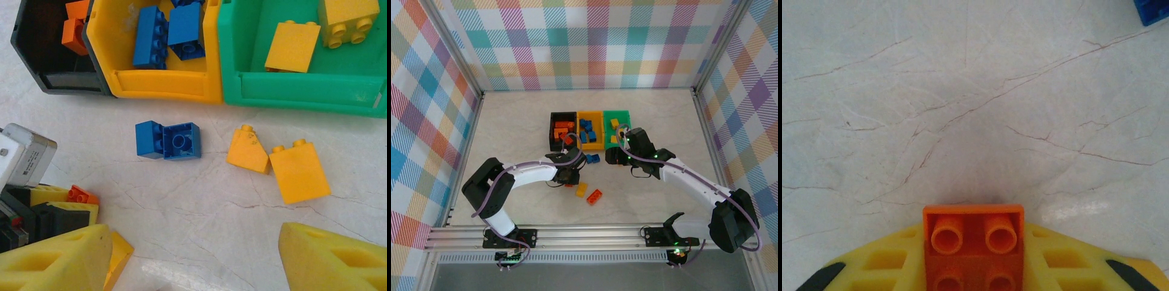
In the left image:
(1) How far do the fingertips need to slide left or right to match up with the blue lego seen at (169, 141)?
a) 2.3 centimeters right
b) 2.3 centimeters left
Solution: b
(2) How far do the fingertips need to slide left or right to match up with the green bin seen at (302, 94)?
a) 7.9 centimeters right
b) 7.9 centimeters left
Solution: a
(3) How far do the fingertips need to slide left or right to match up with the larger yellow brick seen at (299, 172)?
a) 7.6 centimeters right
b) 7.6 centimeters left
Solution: a
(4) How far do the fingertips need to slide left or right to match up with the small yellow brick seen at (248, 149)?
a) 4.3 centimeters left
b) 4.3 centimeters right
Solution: b
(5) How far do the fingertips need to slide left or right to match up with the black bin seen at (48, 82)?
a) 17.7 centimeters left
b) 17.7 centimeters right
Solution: a
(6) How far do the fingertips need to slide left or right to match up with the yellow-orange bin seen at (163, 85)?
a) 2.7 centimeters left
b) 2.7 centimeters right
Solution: a
